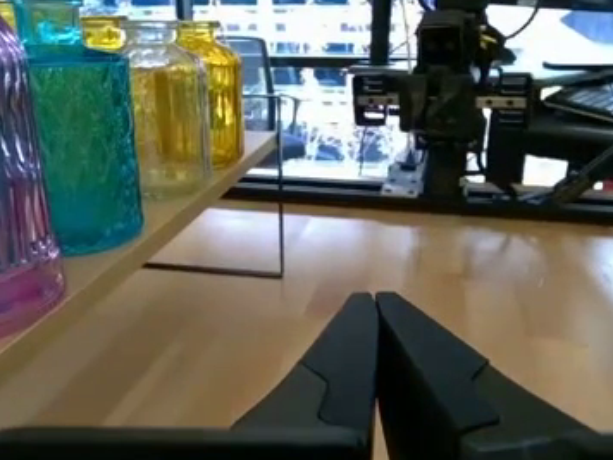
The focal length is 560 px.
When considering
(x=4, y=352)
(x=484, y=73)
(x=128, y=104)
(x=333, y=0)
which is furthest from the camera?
(x=333, y=0)

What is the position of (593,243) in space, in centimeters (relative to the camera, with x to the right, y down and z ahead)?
(34.2, 1.6, 65.5)

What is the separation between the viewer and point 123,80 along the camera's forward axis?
9.62 inches

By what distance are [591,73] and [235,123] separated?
0.855 metres

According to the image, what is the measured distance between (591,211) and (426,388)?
0.742m

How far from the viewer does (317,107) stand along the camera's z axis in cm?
346.7

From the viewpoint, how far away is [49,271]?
0.651 feet

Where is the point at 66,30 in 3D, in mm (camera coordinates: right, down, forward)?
(-103, -85, 237)

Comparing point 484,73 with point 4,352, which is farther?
point 484,73

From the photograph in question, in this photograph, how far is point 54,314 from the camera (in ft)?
0.659

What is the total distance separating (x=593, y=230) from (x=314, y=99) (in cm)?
288.6

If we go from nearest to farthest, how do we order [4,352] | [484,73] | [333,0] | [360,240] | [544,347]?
[4,352], [544,347], [484,73], [360,240], [333,0]

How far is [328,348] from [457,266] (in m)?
0.540

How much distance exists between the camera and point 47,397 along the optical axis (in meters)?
0.388

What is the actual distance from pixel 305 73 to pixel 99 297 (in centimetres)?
331.9

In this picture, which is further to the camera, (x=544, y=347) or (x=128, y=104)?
(x=544, y=347)

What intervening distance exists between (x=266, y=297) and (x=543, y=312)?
0.253 metres

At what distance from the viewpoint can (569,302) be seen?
514 mm

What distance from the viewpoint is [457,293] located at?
53.3 centimetres

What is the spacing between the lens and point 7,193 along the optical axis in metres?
0.176

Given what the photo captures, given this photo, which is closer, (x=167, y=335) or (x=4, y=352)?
(x=4, y=352)

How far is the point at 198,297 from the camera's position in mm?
526

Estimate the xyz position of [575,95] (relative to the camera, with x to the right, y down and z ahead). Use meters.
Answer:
(0.469, -0.234, 0.951)
